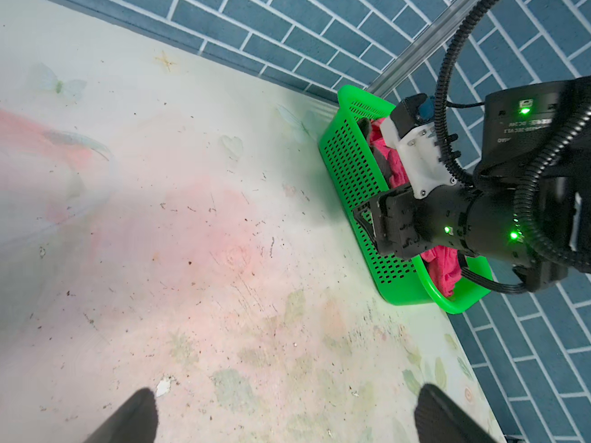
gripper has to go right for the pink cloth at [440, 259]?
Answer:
yes
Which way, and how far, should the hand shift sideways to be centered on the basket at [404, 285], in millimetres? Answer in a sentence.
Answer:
Taken left-right from the claw, the basket at [404, 285] is located 178 millimetres to the right.
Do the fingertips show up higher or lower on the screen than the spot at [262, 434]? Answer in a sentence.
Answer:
In the camera image, the fingertips appear higher than the spot at [262, 434].
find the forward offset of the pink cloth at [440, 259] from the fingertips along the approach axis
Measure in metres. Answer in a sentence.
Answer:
The axial distance from the jaws to the pink cloth at [440, 259] is 0.281 metres.
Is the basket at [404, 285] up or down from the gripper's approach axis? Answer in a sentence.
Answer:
In the gripper's own frame, pointing straight at the basket at [404, 285] requires the gripper to move down.
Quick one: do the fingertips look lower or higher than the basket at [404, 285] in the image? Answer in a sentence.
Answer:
In the image, the fingertips appear lower than the basket at [404, 285].
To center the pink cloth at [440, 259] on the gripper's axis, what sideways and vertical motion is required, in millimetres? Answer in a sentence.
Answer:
The sideways and vertical offset from the gripper's axis to the pink cloth at [440, 259] is 217 millimetres to the right and 135 millimetres down.
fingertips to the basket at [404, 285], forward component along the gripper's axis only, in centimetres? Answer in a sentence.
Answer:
The basket at [404, 285] lies ahead of the gripper tips, along the gripper axis, by 28.8 centimetres.
